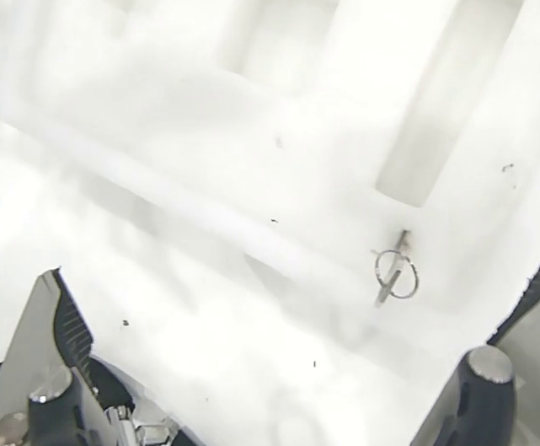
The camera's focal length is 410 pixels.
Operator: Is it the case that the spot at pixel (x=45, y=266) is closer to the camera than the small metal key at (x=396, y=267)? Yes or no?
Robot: No
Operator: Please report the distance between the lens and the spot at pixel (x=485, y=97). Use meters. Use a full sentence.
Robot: The spot at pixel (x=485, y=97) has a depth from the camera of 0.162 m.
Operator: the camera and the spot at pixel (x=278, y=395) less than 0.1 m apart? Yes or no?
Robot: No
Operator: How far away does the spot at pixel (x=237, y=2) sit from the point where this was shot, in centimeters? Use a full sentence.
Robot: The camera is separated from the spot at pixel (x=237, y=2) by 20.7 cm.
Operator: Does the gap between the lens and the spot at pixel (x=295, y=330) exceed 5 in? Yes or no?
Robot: Yes
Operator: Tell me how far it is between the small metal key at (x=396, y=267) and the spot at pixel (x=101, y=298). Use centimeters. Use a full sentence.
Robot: The estimated distance from the spot at pixel (x=101, y=298) to the small metal key at (x=396, y=267) is 20.7 cm.
